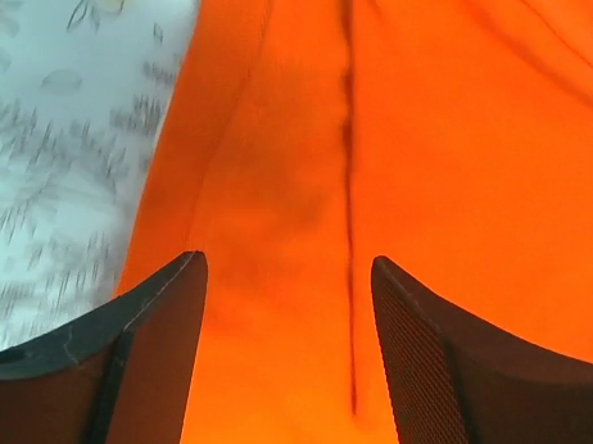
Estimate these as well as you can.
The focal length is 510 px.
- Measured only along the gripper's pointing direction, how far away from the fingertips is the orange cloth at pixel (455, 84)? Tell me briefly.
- Around 6 centimeters to go.
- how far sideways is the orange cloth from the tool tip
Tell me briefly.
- Just about 6 centimeters right.
